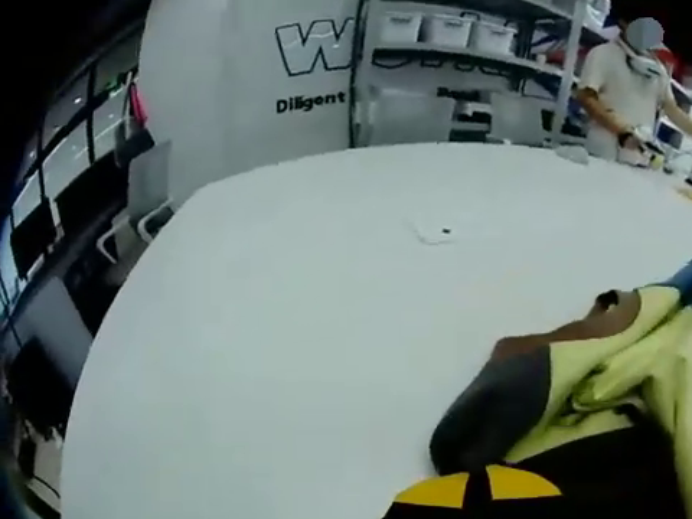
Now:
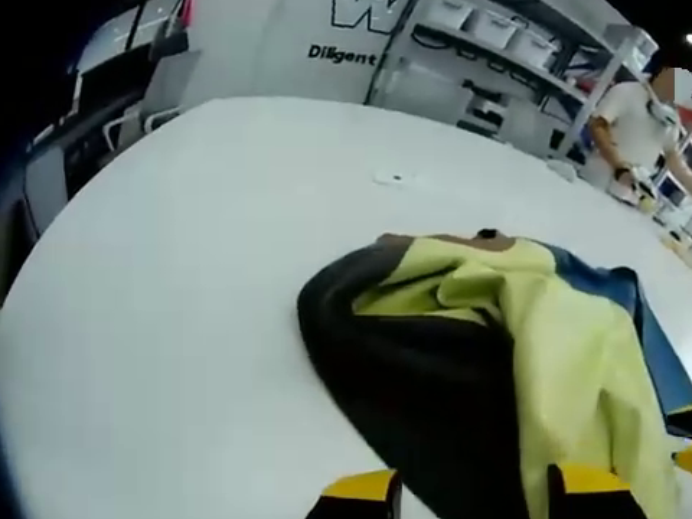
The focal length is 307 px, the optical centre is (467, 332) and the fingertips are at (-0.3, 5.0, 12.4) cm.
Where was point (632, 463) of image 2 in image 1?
out of view
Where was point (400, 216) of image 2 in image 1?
[462, 274]
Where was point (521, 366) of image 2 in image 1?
[682, 460]
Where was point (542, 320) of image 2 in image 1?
[689, 396]
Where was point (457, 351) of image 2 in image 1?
[617, 468]
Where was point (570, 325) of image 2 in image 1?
out of view
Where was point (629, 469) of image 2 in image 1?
out of view
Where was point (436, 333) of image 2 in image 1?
[591, 457]
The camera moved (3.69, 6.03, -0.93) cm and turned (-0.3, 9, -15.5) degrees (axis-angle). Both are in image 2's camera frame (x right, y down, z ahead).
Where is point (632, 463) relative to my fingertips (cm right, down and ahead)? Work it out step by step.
Match in image 1: out of view, so can't triangulate
Estimated depth ≈ 13.7 cm
Right of the camera ≈ 8.9 cm
Down from the camera ≈ 7.0 cm
From the fingertips = (right, down, depth) - fingertips = (8.9, 7.0, 13.7) - (-0.3, 5.0, 12.4) = (9.2, 2.0, 1.3) cm
Would closing now pinch that exact spot? no
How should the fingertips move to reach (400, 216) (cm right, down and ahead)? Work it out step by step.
Match in image 1: (462, 274)
Lens distortion: too large to triangulate
Estimated depth ≈ 27.1 cm
Right of the camera ≈ -6.4 cm
Down from the camera ≈ -11.0 cm
From the fingertips = (right, down, depth) - fingertips = (-6.4, -11.0, 27.1) - (-0.3, 5.0, 12.4) = (-6.1, -16.0, 14.7) cm
Would closing now pinch that exact spot? no
